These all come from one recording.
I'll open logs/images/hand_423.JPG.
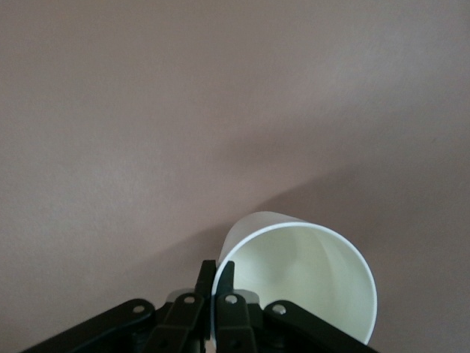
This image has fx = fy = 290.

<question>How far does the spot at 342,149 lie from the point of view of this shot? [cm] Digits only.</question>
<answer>26.5</answer>
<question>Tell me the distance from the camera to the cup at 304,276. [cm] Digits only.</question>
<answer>19.6</answer>
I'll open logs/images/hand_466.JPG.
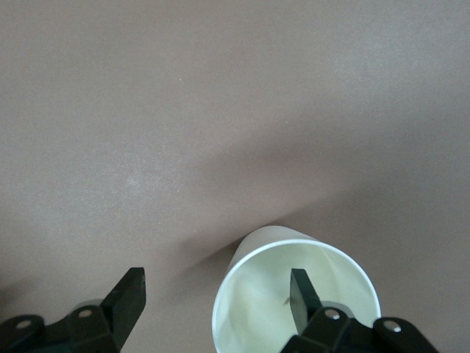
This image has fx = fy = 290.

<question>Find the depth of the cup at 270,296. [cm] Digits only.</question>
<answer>20.8</answer>
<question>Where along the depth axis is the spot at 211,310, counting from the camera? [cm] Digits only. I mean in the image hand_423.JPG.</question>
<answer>13.1</answer>
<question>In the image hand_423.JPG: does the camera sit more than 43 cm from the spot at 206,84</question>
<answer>no</answer>
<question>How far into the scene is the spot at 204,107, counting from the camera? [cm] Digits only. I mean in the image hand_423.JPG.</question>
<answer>25.8</answer>
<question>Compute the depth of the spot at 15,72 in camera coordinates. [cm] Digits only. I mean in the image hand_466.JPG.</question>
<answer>20.9</answer>
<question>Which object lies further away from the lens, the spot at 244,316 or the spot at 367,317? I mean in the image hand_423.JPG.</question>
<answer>spot at 367,317</answer>
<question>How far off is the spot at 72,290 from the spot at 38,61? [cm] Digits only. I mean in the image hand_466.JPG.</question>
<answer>16.9</answer>
